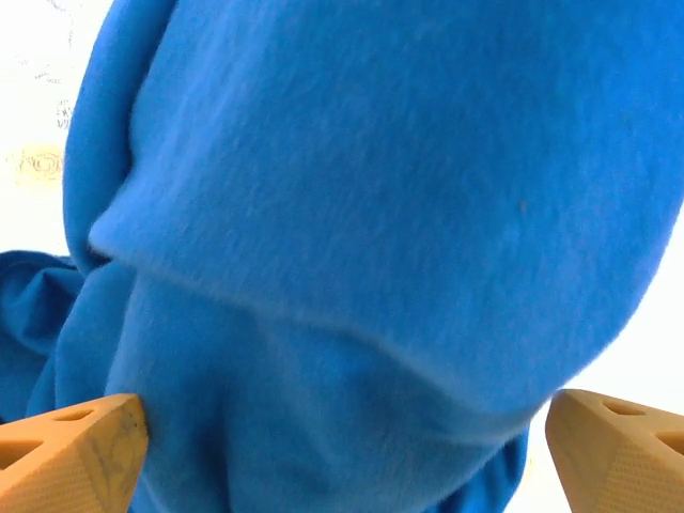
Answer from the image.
The distance between the lens and the spot at pixel 501,406 is 76 mm.
With the spot at pixel 260,229 set to zero depth, the spot at pixel 118,98 sits at 23 mm.
Measured from the camera, the spot at pixel 410,314 is 71 mm away.
The spot at pixel 514,269 sits 69 mm from the camera.
Between the spot at pixel 517,331 and the spot at pixel 410,314, the distance is 18 mm.
Relative to the camera, the spot at pixel 511,372 sits at a depth of 73 mm.
In the real scene, the spot at pixel 511,372 and the spot at pixel 260,229 are separated by 50 mm, point to point.
